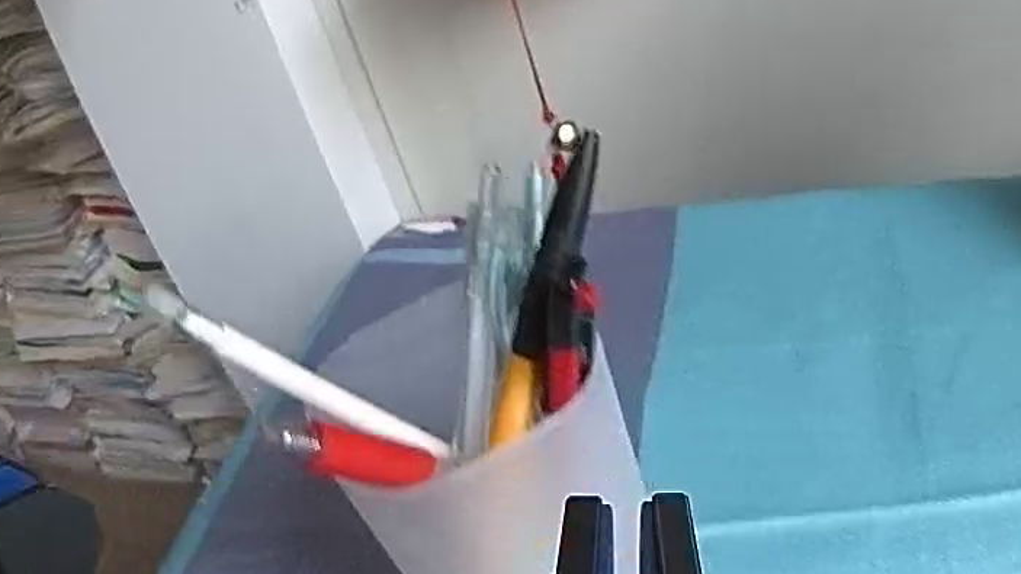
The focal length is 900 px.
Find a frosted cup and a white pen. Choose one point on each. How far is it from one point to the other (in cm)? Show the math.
Frosted cup: pixel (471, 538), depth ~ 19.3 cm
White pen: pixel (237, 348), depth ~ 18.6 cm
Offset across the image ~ 6.7 cm
Depth offset = 19.3 - 18.6 = 0.7 cm
Total distance = sqrt(offset across the image**2 + depth offset**2) = sqrt(6.7**2 + 0.7**2) = 6.7 cm
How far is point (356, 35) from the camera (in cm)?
63.1
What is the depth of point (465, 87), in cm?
64.2
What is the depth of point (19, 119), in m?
0.784
